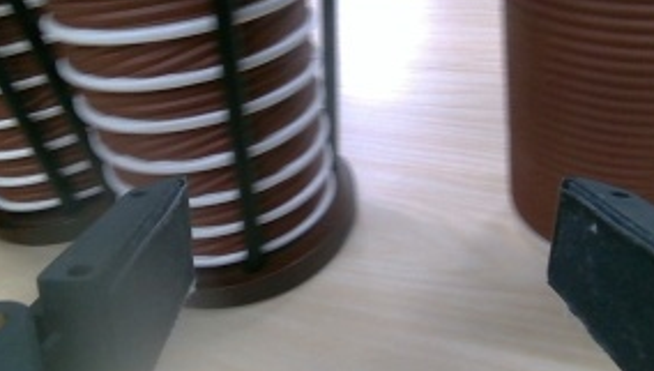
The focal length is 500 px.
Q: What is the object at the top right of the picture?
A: It is a reddish-brown, ridged, rounded container that looks like a cup.
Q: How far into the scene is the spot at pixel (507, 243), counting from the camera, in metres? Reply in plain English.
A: The camera is 0.196 meters from the spot at pixel (507, 243).
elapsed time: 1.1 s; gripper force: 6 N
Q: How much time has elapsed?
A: The elapsed time is 1.1 s.
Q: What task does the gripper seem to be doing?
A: Reaching toward cup-like objects
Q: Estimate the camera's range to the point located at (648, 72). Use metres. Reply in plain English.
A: 0.131 meters or so.
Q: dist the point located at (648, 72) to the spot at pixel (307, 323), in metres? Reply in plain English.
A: Roughly 0.129 meters in a straight line.
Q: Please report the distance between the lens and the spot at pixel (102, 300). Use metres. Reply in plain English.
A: Estimated at 0.066 meters.
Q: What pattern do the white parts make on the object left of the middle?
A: Horizontal stripes or rings
